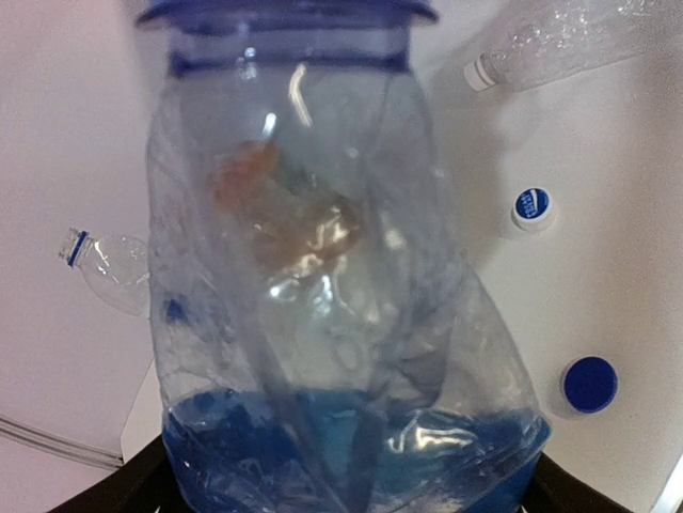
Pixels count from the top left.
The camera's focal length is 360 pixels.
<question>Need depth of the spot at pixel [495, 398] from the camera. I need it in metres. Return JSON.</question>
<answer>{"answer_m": 0.189}</answer>
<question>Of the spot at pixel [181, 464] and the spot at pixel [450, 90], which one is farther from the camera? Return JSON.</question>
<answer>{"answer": "spot at pixel [450, 90]"}</answer>
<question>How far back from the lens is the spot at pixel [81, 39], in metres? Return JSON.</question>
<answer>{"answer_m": 0.434}</answer>
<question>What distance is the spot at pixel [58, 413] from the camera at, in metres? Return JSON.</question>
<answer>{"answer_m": 0.522}</answer>
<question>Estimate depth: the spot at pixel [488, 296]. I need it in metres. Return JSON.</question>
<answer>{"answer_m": 0.229}</answer>
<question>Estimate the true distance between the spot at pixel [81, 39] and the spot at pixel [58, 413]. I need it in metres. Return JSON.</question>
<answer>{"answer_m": 0.696}</answer>
